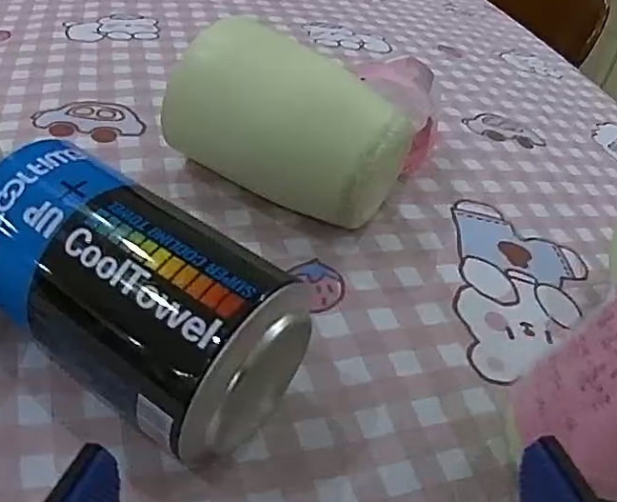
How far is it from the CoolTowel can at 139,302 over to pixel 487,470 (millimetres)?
139 mm

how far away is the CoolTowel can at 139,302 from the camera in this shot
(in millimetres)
150 mm

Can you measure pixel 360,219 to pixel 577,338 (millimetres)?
132 mm

